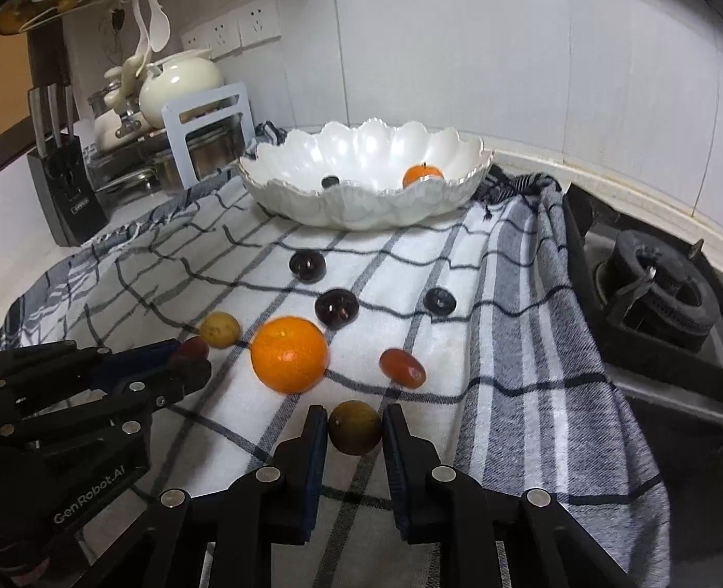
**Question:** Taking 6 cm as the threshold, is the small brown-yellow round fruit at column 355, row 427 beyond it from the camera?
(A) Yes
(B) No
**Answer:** (A) Yes

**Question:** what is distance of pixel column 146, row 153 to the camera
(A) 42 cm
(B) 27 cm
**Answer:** (A) 42 cm

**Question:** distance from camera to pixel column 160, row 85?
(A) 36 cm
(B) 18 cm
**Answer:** (A) 36 cm

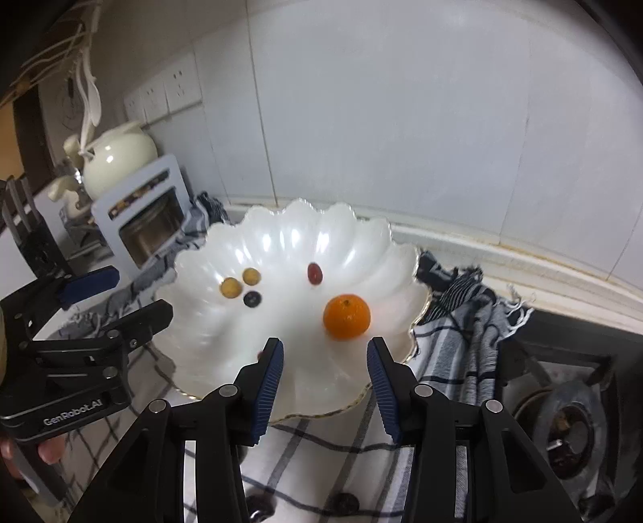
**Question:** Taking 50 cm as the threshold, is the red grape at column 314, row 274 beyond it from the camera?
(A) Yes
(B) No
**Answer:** (B) No

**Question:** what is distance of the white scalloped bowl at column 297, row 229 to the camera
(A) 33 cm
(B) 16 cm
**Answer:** (A) 33 cm

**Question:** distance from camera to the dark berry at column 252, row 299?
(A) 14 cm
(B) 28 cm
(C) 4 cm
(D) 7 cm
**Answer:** (B) 28 cm

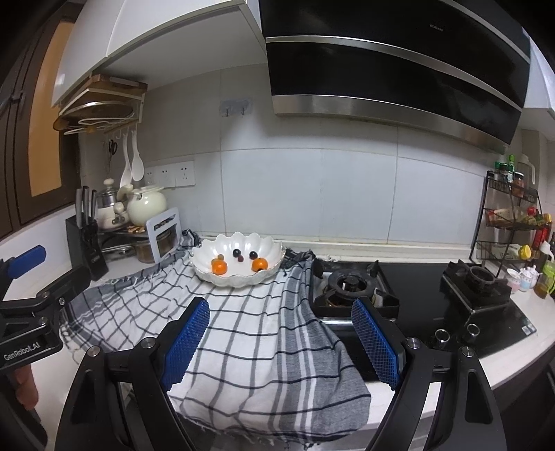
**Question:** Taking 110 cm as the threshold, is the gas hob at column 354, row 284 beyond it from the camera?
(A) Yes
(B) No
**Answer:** (B) No

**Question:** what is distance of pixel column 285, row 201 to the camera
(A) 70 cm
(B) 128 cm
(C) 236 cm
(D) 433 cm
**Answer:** (A) 70 cm

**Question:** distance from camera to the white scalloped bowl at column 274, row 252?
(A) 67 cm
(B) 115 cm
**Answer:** (A) 67 cm

